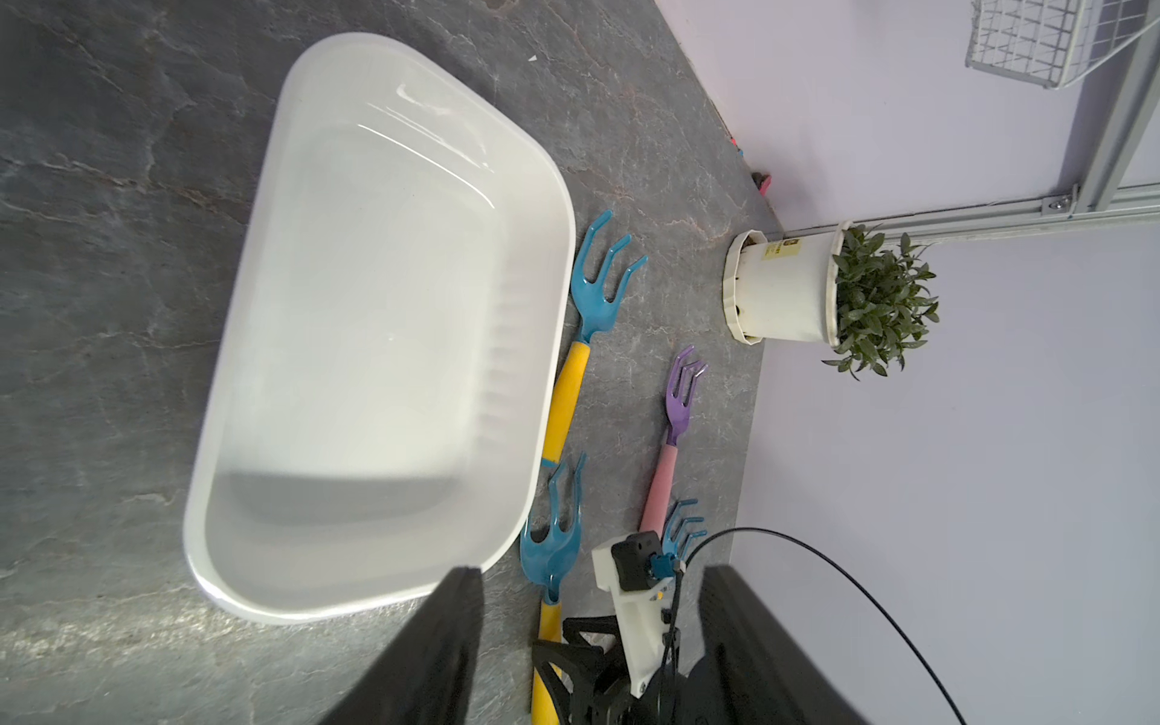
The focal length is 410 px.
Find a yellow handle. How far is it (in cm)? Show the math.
Location: (565, 394)
Endpoints: (547, 464), (579, 341)
Span in pixels = √((579 − 547)² + (464 − 341)²) = 127 px
Actual span ≈ 10.1 cm
Depth = focal length × actual span ÷ span in pixels = 410 × 10.1 ÷ 127 = 32.6 cm
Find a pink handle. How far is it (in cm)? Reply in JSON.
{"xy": [666, 464], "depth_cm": 47.0}
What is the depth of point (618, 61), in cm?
39.3
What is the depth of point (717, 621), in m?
0.078
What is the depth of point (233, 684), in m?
0.206
